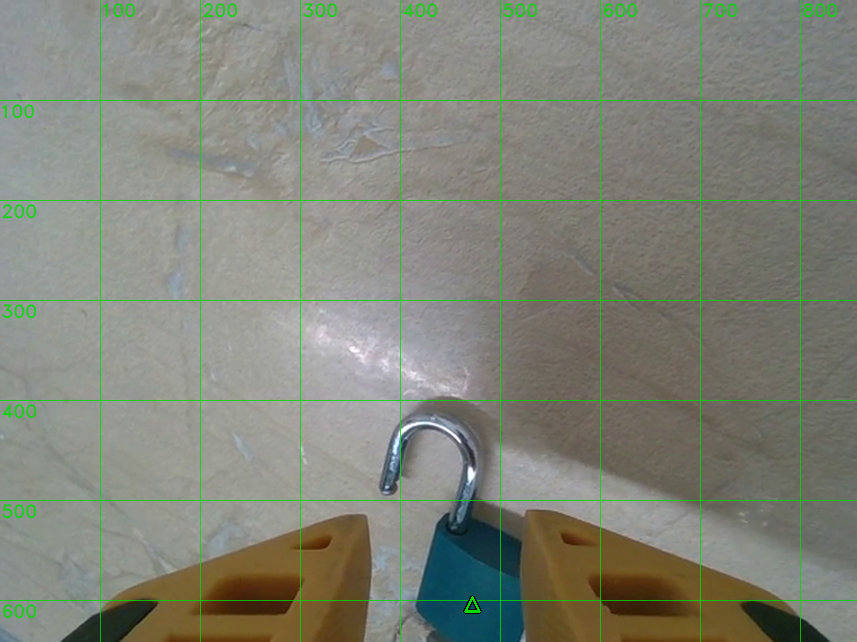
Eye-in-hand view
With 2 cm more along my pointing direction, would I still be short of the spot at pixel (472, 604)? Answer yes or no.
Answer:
No
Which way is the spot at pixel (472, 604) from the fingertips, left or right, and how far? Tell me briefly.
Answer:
0.5 cm to the right.
